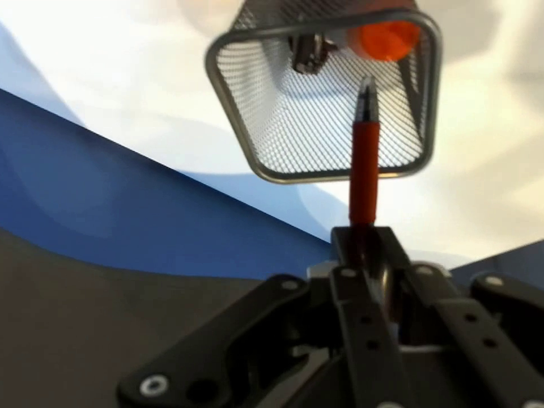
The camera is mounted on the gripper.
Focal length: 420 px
I'd like to know how much farther the surface at <512, 161> is than the surface at <75, 290> from where the camera is. (in metres)
0.062
Which one's nearer, the surface at <390, 250> or the surface at <164, 279>?
surface at <390, 250>
I'd like the distance from the camera to the surface at <488, 72>. (in metres)
0.290
Which is closer to where the photo was taken from, the surface at <384, 173> or the surface at <132, 83>?
surface at <384, 173>
Now find how far the surface at <390, 250> is from the surface at <384, 173>. (in metres)
0.094
